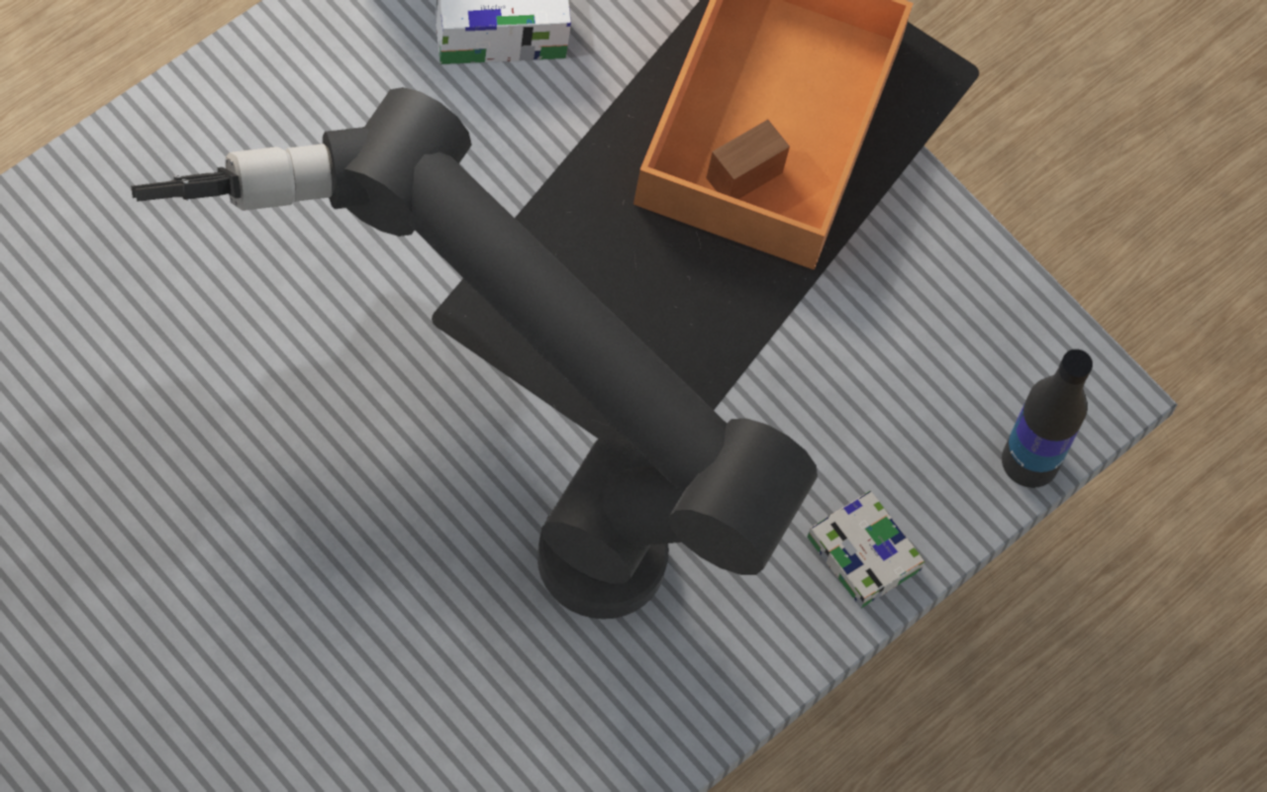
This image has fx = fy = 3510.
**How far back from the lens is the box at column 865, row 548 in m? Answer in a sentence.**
Its depth is about 3.48 m.

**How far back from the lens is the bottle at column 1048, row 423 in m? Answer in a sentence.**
Its depth is about 3.42 m.

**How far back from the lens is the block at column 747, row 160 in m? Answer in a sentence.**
Its depth is about 3.62 m.

